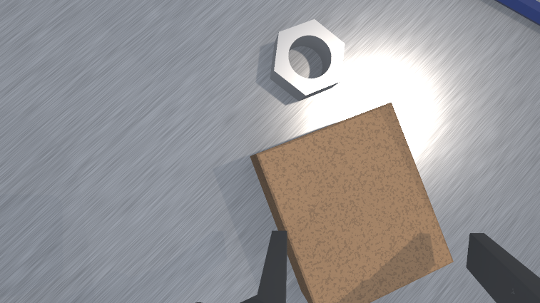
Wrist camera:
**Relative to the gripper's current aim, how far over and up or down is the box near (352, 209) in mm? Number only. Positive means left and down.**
6, -9

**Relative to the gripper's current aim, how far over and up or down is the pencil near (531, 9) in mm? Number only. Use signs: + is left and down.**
-101, -94

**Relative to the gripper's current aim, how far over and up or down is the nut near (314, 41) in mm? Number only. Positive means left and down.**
19, -75

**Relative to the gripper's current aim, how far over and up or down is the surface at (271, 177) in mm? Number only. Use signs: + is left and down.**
38, -22

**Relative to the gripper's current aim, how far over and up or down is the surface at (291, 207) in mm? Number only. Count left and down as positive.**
31, -11

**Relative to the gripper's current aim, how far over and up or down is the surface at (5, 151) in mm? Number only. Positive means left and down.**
157, -26

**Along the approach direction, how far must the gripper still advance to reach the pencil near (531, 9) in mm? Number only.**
93

